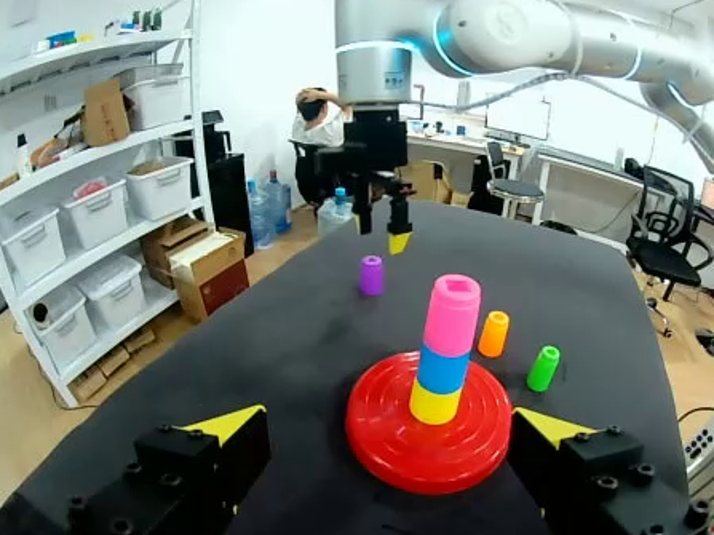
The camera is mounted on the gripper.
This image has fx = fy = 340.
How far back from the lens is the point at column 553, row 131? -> 2.57 m.
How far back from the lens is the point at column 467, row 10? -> 0.26 m.
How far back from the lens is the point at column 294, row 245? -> 2.61 m.
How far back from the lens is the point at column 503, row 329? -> 0.38 m.
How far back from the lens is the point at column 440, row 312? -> 0.24 m.
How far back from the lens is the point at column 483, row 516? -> 0.21 m.
